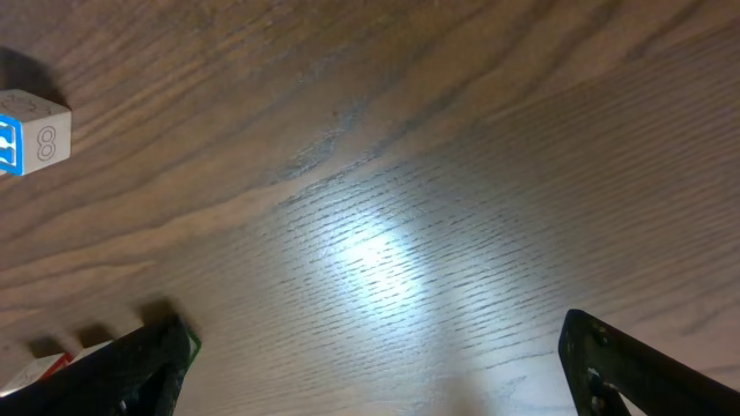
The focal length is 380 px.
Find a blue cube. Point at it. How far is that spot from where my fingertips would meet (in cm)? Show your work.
Where the fingertips would meet: pixel (365, 344), depth: about 9.5 cm
Blue cube: pixel (29, 133), depth: about 17.8 cm
Forward = object depth - fingertip depth = 17.8 - 9.5 = 8.3 cm
Right of the fingertips: about -16.2 cm
Down from the fingertips: about -7.0 cm
Distance = sqrt(forward^2 + right^2 + down^2) = sqrt(8.3^2 + (-16.2)^2 + (-7.0)^2) = 19.5 cm
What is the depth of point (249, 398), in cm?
28.8
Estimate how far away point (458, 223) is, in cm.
21.2
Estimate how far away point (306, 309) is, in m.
0.246
